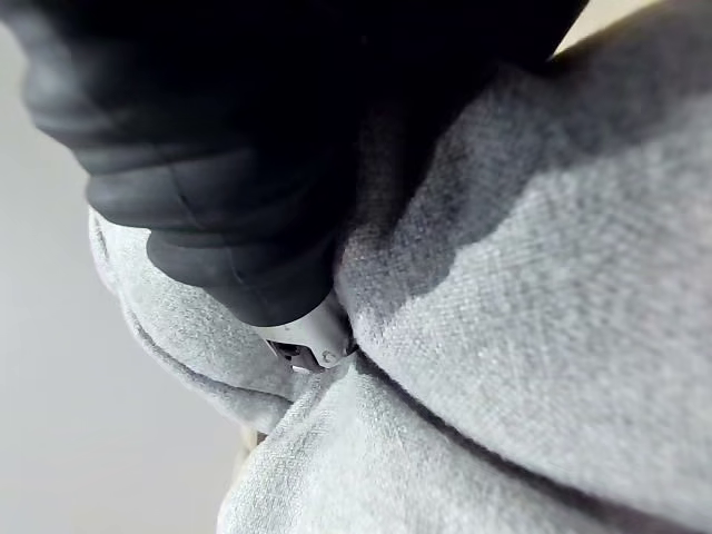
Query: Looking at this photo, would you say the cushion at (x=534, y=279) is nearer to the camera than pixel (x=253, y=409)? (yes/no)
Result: yes
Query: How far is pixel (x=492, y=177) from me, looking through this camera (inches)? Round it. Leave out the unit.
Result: 2
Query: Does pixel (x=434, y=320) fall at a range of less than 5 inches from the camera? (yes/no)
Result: yes
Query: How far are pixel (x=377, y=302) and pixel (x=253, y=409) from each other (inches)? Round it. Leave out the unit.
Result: 3
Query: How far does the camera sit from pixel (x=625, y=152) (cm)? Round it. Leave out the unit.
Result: 4
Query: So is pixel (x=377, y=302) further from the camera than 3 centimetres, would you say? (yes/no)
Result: yes
